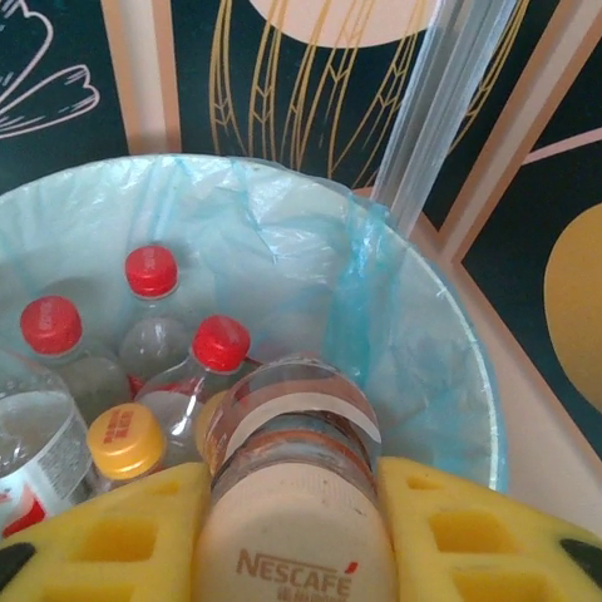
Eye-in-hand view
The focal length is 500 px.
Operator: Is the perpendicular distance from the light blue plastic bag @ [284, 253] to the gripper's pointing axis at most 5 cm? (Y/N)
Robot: Y.
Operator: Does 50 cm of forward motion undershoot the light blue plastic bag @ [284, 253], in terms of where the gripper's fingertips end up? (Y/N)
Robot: N.
